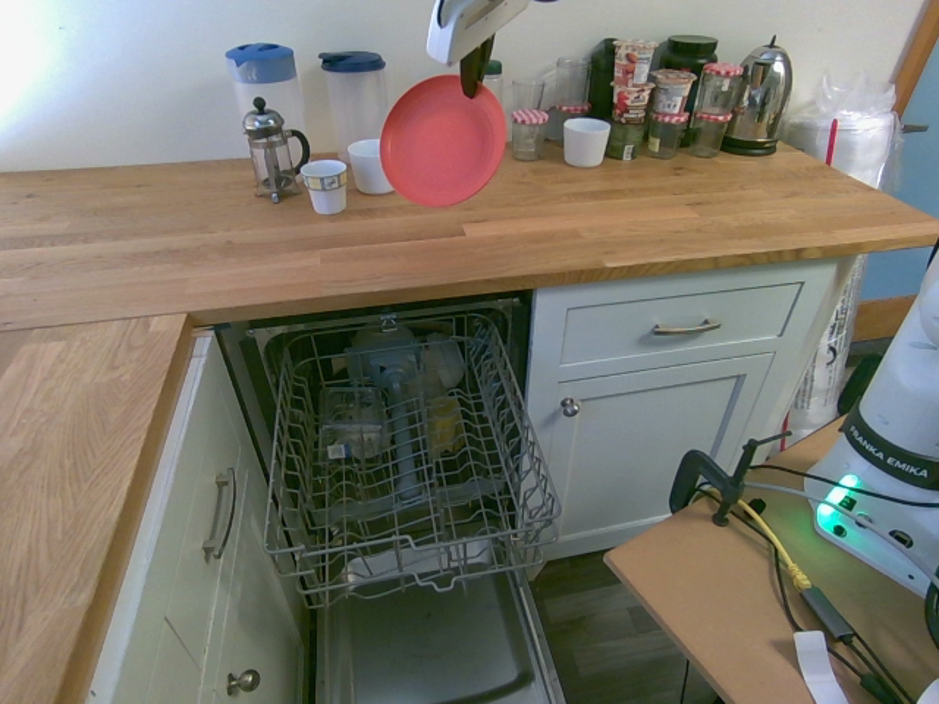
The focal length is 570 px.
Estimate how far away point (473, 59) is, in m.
0.77
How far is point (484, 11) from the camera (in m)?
0.70
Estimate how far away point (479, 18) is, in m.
0.70
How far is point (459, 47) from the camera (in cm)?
69.9
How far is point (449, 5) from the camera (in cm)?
65.0
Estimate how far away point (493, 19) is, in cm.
73.2
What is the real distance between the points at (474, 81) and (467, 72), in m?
0.01
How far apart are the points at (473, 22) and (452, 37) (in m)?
0.05
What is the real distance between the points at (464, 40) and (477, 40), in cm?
3.7
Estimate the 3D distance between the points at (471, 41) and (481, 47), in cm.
5.6
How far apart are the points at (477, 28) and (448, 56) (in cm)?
5.9
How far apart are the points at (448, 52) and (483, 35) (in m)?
0.08
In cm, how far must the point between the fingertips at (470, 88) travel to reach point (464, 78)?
2.4
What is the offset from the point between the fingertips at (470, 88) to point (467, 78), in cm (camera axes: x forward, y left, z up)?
-2.6, 0.4, 0.3
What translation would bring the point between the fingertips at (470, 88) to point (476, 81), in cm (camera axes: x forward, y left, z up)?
-2.7, -0.8, -0.2
